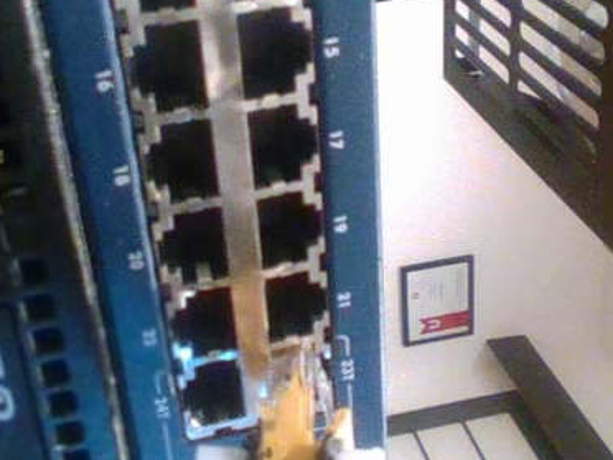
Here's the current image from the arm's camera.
Taking depth into account, what's the distance between the blue switch at pixel [355, 106] and the spot at pixel [396, 264]? ~402.2 cm
How much distance lies between the spot at pixel [521, 188] and the spot at pixel [468, 198], point to point? ~22.1 cm
